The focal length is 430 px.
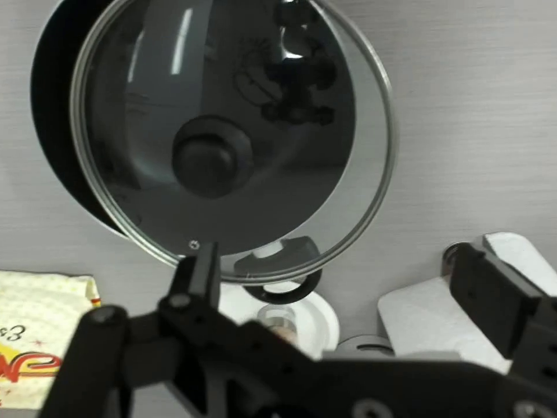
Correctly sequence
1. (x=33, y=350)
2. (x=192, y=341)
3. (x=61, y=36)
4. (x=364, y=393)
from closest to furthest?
1. (x=364, y=393)
2. (x=192, y=341)
3. (x=61, y=36)
4. (x=33, y=350)

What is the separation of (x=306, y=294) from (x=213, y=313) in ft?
1.033

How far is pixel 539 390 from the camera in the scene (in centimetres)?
8.1

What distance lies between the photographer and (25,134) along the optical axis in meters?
0.414

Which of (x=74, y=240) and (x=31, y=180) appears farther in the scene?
(x=74, y=240)

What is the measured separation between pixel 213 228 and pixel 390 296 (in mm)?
299

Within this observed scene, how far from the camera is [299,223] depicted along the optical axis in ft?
1.175

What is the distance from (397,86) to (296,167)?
6.26 inches

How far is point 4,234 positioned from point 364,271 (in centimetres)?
43.2

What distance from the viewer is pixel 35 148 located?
0.423 meters

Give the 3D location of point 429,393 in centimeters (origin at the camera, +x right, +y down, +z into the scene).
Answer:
(3.1, 3.8, 8.9)

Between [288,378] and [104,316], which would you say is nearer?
[288,378]

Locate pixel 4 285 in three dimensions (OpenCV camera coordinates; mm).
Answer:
(-340, 95, 511)

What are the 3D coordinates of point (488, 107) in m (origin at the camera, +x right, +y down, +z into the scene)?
(0.208, -0.101, 0.437)

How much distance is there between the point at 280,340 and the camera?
9.5cm

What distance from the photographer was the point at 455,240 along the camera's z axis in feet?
1.714

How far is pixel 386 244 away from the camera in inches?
20.46

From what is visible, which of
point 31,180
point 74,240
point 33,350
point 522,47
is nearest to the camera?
point 522,47

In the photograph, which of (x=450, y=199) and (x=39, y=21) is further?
(x=450, y=199)

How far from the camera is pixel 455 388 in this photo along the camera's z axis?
0.091 m

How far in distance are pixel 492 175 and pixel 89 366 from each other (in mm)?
480

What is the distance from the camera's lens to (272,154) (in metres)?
0.328

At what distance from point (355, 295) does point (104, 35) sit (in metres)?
0.422
